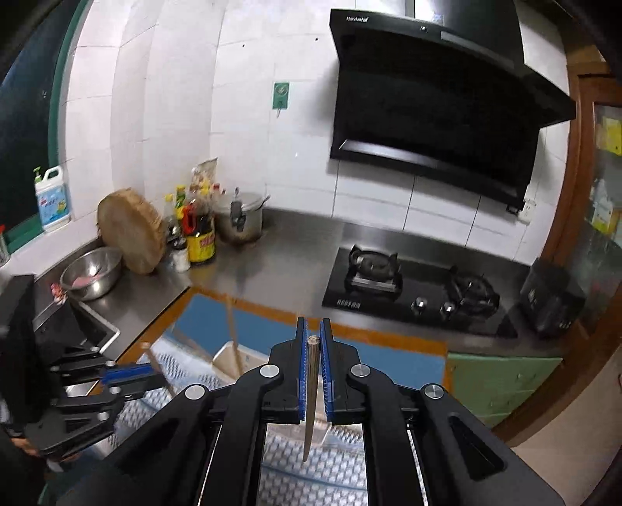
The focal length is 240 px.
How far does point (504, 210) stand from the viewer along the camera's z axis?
0.820m

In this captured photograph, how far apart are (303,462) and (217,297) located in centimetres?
52.8

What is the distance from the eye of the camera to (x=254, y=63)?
30.71 inches

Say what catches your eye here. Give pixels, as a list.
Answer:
- gas hob [412,292]

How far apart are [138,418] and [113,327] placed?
0.327m

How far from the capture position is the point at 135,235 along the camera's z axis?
2.135ft

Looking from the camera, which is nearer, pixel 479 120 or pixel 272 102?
pixel 479 120

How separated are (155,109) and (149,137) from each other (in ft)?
0.382

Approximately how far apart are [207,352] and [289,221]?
745 millimetres

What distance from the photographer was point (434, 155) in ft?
2.510

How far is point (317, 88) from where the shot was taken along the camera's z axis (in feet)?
2.627

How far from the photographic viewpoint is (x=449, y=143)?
2.349 feet

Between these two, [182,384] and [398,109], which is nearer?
[182,384]

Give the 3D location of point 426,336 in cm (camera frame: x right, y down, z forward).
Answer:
(34.1, 21.1, 62.2)

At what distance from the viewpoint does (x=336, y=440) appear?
340 mm

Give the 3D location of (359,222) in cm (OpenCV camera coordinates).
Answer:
(21.7, -18.7, 103.3)

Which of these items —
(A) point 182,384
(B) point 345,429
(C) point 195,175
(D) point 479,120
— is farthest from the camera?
(C) point 195,175

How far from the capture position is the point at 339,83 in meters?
0.707
